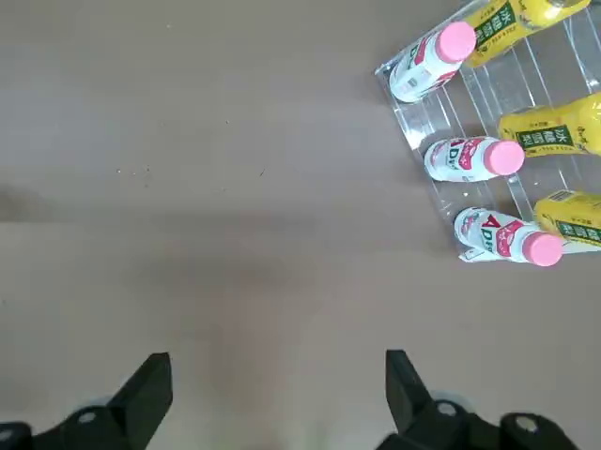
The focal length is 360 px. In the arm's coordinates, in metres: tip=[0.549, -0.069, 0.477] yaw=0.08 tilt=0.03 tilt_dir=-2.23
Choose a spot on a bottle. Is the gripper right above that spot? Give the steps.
Bottle: at (435, 58)
Spot straight below the gripper: (303, 220)
Gap right in the picture ~ 0.156 m
Gap up in the picture ~ 0.209 m
Picture right, in the arm's axes = (cos(yaw), sin(yaw)) = (cos(0.08), sin(0.08)) = (0.997, 0.080)
Picture up, in the arm's axes = (-sin(yaw), cos(yaw)) = (-0.080, 0.997)
Move = gap right * picture right + gap up * picture up = 0.156 * (0.997, 0.080) + 0.209 * (-0.080, 0.997) = (0.139, 0.221) m
New position = tip + move = (0.549, -0.069) + (0.139, 0.221) = (0.688, 0.152) m
Distance to move = sqrt(0.139**2 + 0.221**2) = 0.261 m
Lined up (within 0.02 m)? 0.261 >= 0.02, so no
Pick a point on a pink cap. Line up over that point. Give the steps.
Pink cap: at (541, 247)
Spot straight below the gripper: (303, 220)
Gap right in the picture ~ 0.284 m
Gap up in the picture ~ -0.010 m
Picture right, in the arm's axes = (cos(yaw), sin(yaw)) = (cos(0.08), sin(0.08)) = (0.997, 0.080)
Picture up, in the arm's axes = (-sin(yaw), cos(yaw)) = (-0.080, 0.997)
Move = gap right * picture right + gap up * picture up = 0.284 * (0.997, 0.080) + (-0.010) * (-0.080, 0.997) = (0.284, 0.013) m
New position = tip + move = (0.549, -0.069) + (0.284, 0.013) = (0.833, -0.056) m
Distance to move = sqrt(0.284**2 + 0.013**2) = 0.284 m
Already lined up (within 0.02 m)? 0.284 >= 0.02, so no
